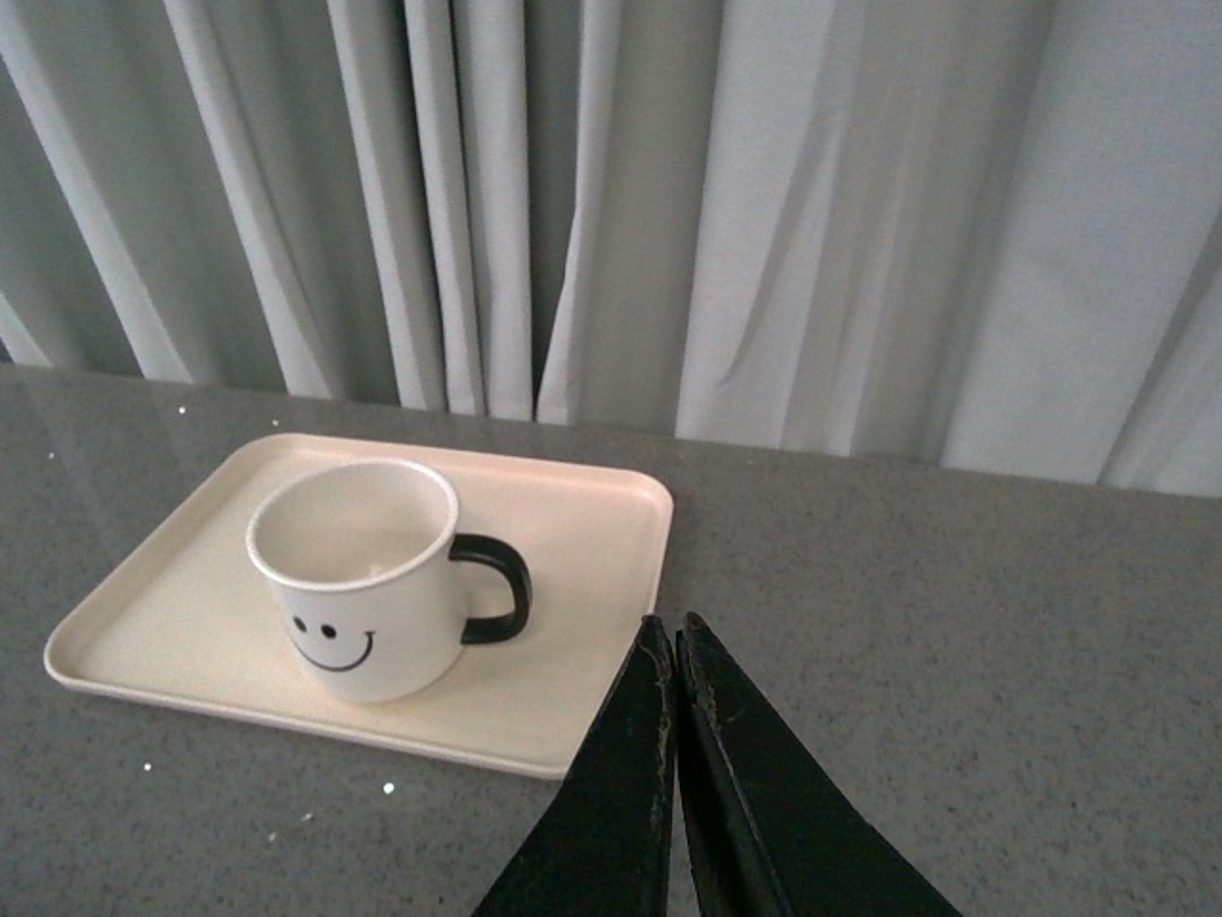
What's the distance to the mug at pixel (358, 543) from the camera position? Reply in plain English. -> I'd say 15.7 inches.
In this image, is the mug at pixel (358, 543) narrower than 1.5 inches? -> No
